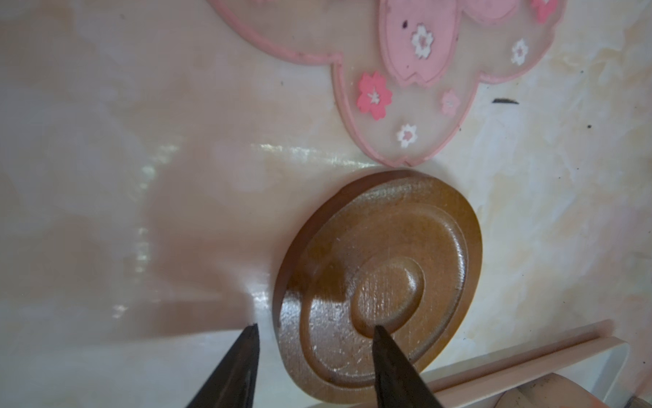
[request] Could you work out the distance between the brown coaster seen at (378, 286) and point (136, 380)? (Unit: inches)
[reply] 4.0 inches
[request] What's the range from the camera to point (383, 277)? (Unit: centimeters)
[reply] 10.9 centimeters
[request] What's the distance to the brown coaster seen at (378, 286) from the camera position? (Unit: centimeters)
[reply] 11.0 centimeters
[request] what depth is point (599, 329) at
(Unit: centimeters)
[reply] 25.9 centimeters
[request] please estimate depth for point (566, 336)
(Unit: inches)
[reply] 9.2 inches
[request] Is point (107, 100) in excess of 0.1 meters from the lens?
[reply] nope
